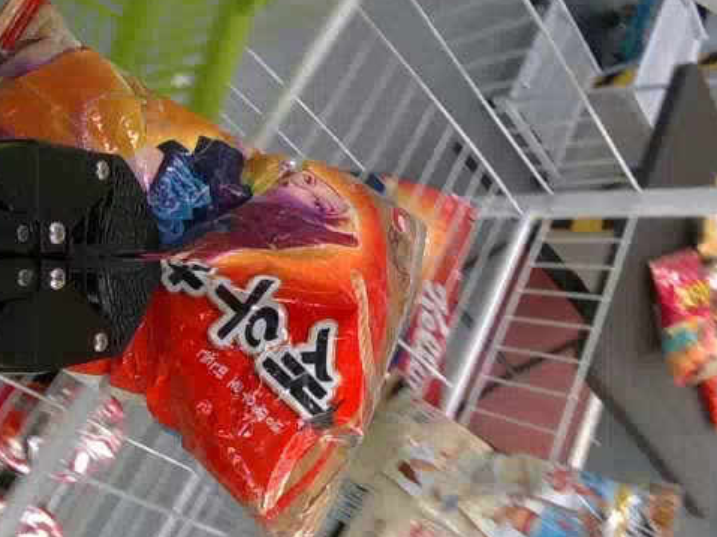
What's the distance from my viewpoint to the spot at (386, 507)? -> about 326mm
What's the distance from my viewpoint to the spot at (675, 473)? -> about 1219mm
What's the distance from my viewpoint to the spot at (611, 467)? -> about 2638mm
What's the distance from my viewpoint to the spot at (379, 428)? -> about 371mm
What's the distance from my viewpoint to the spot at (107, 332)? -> about 148mm
